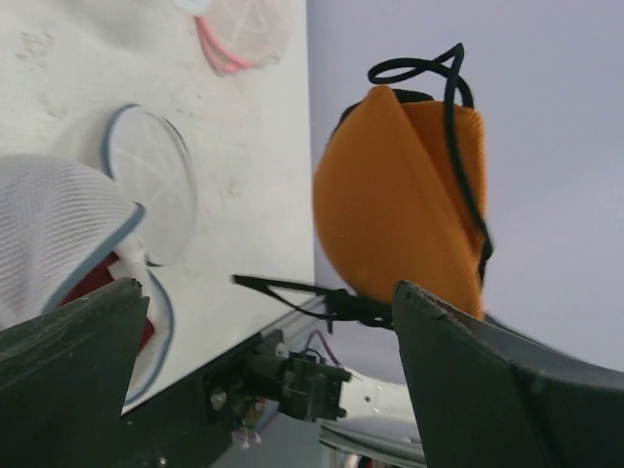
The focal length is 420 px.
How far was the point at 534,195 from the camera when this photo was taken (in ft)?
2.309

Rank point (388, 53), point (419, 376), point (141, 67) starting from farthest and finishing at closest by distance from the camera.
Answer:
point (388, 53), point (141, 67), point (419, 376)

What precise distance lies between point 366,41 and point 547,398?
31.97 inches

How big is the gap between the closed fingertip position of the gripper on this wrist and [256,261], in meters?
0.497

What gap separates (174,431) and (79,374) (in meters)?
0.446

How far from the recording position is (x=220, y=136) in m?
0.551

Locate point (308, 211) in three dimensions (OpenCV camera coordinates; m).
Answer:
(-0.008, -0.043, 0.793)

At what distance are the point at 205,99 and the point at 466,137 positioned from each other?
0.407 m

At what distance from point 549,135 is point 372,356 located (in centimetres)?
50.7

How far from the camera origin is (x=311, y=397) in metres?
0.525

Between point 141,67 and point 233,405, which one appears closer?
point 141,67

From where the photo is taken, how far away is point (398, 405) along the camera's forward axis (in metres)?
0.560

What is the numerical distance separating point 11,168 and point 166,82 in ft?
0.801

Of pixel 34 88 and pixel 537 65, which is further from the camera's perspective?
pixel 537 65

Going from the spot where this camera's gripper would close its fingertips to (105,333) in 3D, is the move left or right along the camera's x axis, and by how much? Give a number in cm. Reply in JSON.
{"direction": "left", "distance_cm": 4.1}

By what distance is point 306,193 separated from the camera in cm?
78.4

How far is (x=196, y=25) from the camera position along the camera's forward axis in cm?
49.9

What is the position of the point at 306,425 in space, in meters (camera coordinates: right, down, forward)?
(-0.011, 0.374, 0.818)

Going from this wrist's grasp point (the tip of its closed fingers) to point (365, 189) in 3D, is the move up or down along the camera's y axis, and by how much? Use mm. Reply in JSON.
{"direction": "up", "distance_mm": 40}

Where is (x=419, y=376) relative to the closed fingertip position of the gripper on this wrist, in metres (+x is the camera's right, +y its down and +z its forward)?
(0.046, 0.021, -0.028)

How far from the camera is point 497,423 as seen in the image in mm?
77

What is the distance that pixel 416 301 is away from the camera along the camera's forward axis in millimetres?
125

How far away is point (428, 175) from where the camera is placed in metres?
0.193

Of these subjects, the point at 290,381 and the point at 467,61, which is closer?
the point at 290,381

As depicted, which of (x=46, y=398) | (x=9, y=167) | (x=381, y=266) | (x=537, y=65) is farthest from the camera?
(x=537, y=65)

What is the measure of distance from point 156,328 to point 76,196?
0.479 ft

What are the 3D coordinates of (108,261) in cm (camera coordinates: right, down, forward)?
(-16.8, 2.3, 33.6)
